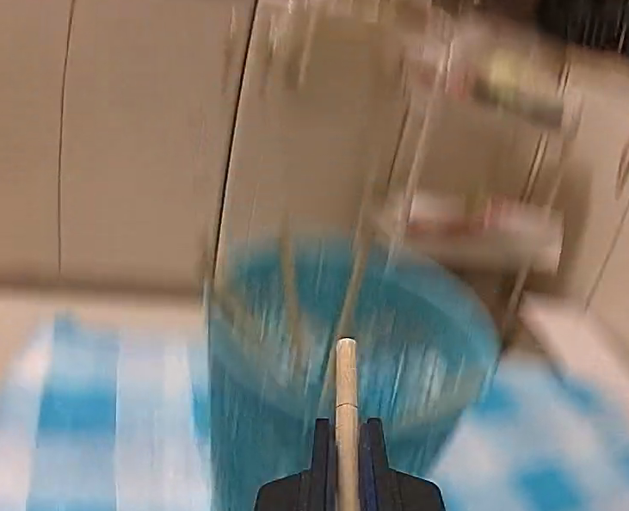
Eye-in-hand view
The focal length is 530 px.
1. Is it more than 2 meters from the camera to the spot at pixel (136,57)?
no
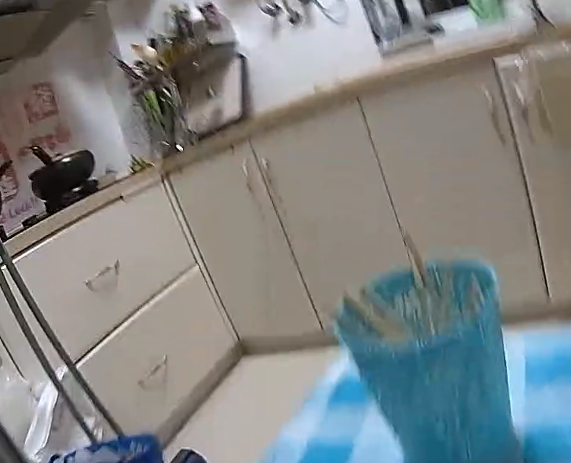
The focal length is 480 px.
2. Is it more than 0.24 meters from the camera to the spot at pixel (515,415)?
yes
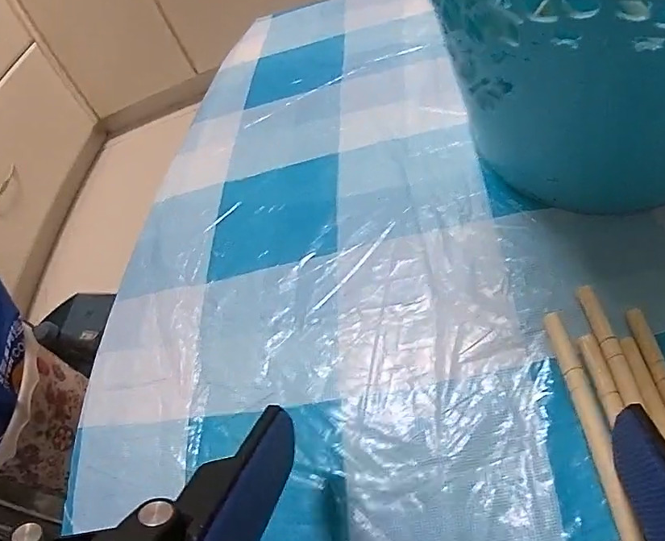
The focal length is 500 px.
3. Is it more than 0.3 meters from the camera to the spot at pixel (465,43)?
no
